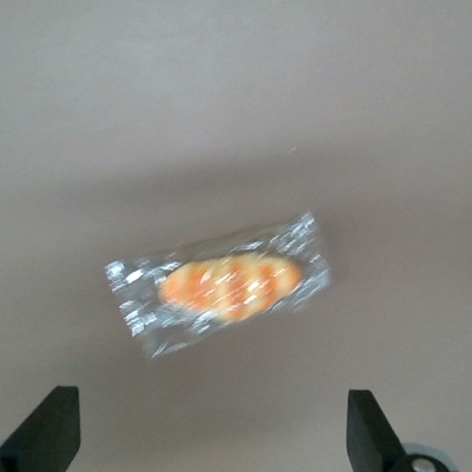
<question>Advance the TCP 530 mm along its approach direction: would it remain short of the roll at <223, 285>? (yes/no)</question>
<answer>no</answer>
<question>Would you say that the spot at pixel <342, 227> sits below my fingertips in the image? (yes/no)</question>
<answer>no</answer>
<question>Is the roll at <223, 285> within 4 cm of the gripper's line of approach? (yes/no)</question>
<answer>no</answer>
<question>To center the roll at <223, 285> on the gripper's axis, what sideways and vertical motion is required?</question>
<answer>left by 6 mm / down by 53 mm</answer>
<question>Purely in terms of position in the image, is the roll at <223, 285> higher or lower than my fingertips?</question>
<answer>higher</answer>
